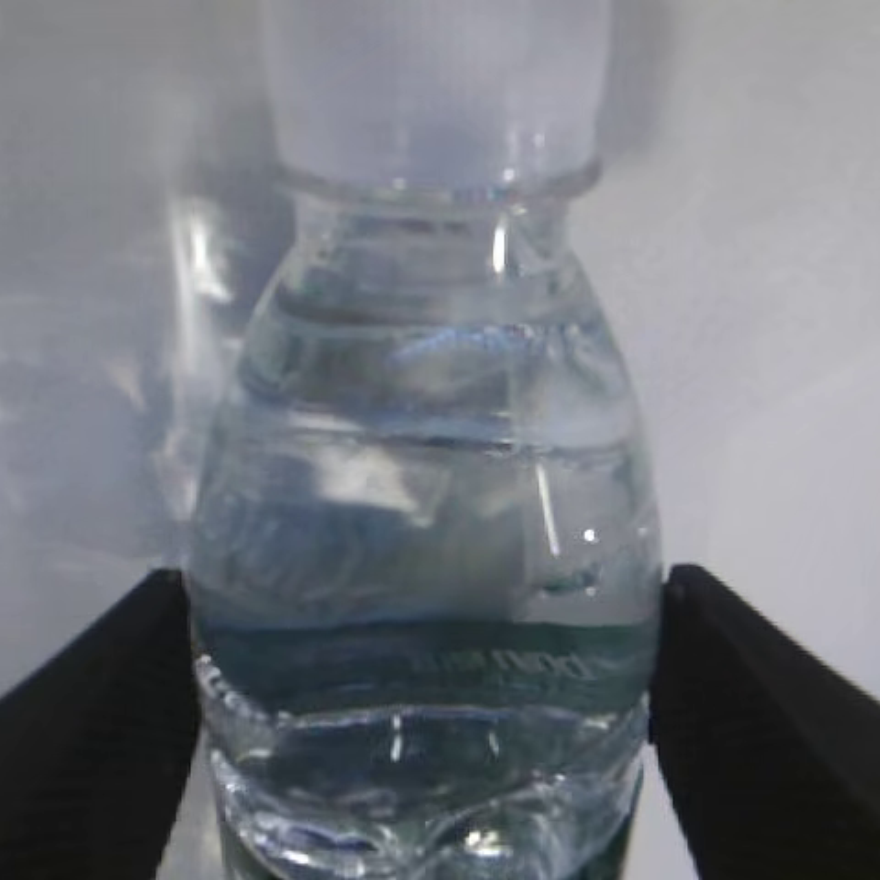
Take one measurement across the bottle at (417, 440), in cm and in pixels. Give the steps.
Physical size ≈ 7.1 cm
Endpoints: (211, 440), (642, 440)
Size in the image = 642 − 211 = 431 px
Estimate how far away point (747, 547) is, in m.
0.17
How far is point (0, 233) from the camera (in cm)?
11.1
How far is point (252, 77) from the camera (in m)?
0.11
